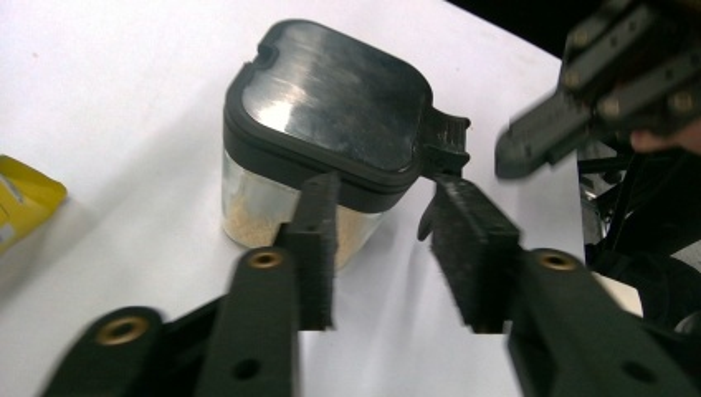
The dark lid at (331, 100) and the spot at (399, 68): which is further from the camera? The farther one is the spot at (399, 68).
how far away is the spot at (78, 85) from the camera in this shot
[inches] Around 8.2 in.
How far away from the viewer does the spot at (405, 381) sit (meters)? Its depth is about 0.175 m.
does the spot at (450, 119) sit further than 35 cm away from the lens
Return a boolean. False
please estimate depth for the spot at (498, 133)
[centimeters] Around 30.6 cm.
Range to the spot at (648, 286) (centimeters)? 30.2 cm.
